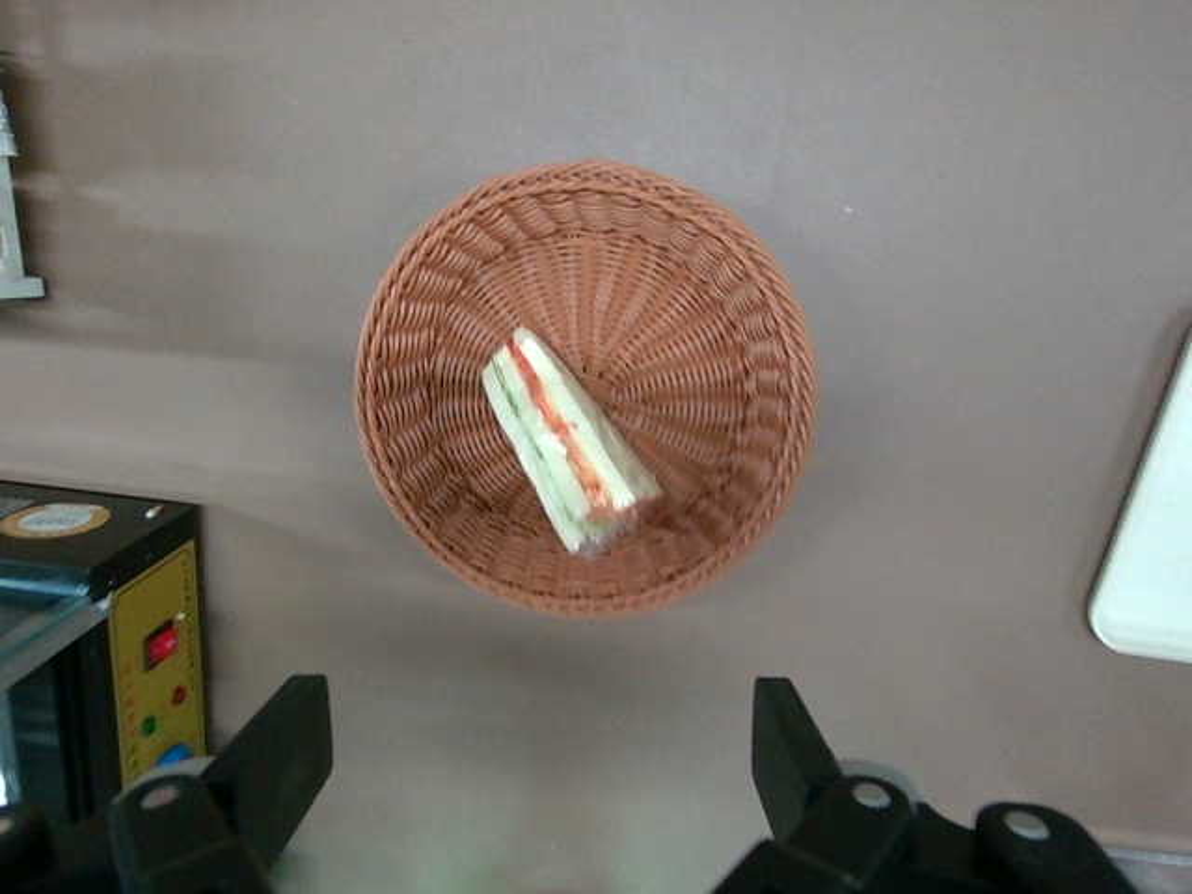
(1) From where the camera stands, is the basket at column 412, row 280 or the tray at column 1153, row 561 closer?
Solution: Measured from the camera, the closer of the basket at column 412, row 280 and the tray at column 1153, row 561 is the basket.
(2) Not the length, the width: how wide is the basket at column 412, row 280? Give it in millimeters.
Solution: The true width of the basket at column 412, row 280 is 289 mm.
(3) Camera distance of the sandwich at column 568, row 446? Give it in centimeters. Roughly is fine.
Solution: The camera is separated from the sandwich at column 568, row 446 by 42 cm.
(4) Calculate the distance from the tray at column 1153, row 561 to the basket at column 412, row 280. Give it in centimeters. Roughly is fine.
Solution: Measured in 3D, the distance from the tray at column 1153, row 561 to the basket at column 412, row 280 is 56 cm.
